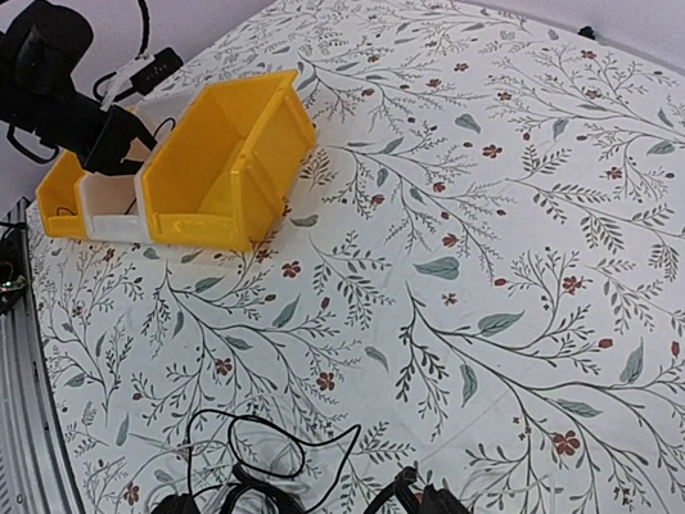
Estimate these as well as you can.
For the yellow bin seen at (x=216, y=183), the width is 0.183 m.
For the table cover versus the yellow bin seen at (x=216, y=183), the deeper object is the yellow bin.
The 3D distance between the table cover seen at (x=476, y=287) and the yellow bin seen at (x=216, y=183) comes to 0.297 m.
